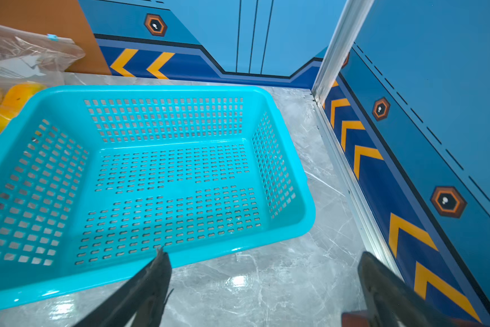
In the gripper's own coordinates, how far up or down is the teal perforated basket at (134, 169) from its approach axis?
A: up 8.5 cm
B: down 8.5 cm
B
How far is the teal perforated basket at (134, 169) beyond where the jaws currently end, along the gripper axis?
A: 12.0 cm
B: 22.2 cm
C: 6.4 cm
B
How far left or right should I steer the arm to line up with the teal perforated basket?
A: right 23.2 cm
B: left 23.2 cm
B
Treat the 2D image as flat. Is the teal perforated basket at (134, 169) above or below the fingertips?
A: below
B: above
B
